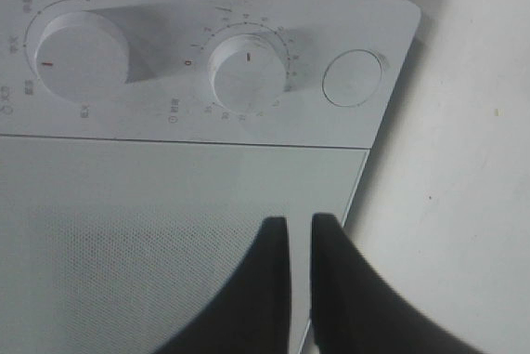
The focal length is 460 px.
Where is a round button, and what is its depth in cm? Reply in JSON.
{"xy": [354, 77], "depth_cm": 25.9}
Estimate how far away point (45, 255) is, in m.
0.26
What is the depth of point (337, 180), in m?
0.30
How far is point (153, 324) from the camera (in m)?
0.31
